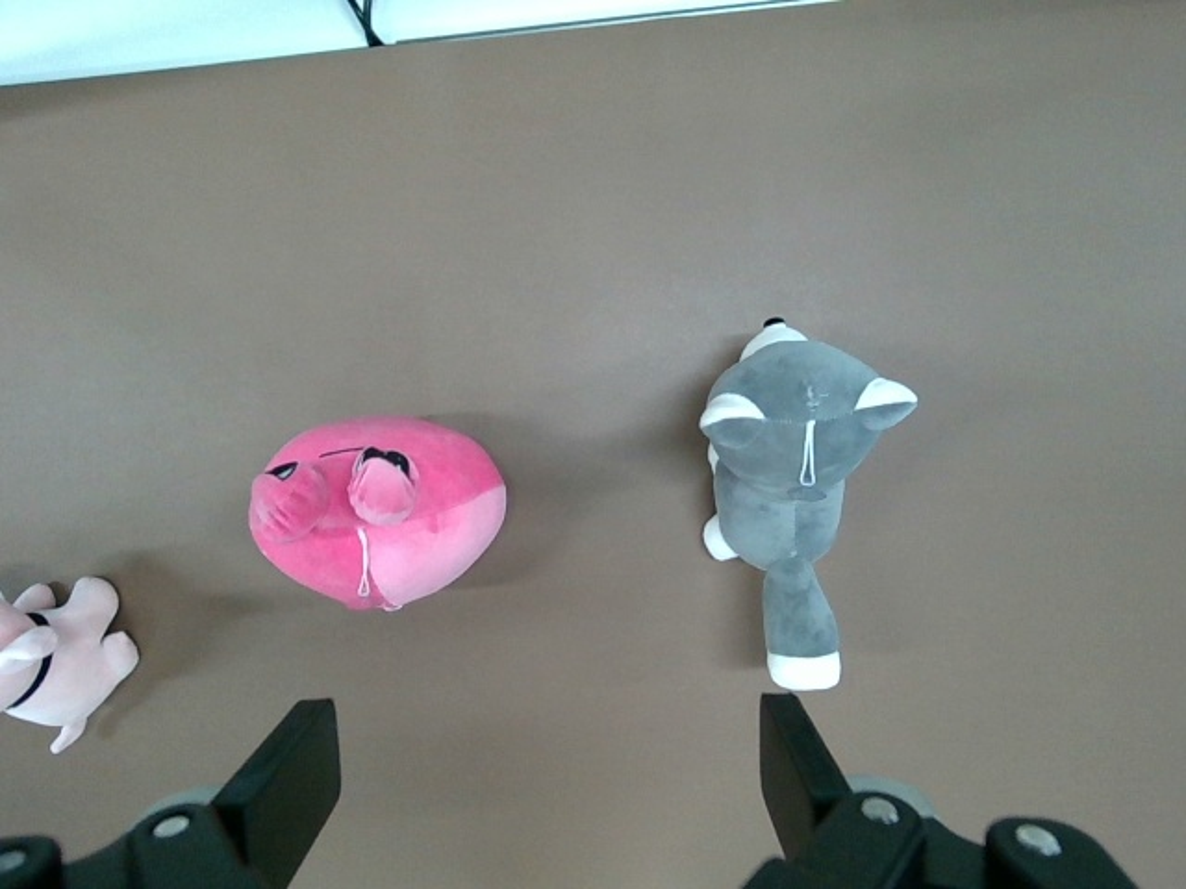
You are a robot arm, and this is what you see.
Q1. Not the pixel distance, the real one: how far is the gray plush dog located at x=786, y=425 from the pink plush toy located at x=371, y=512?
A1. About 267mm.

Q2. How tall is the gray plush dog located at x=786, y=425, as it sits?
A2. About 160mm.

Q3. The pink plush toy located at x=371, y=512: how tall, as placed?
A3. About 198mm.

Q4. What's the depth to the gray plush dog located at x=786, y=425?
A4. About 462mm.

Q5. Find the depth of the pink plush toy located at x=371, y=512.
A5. About 440mm.

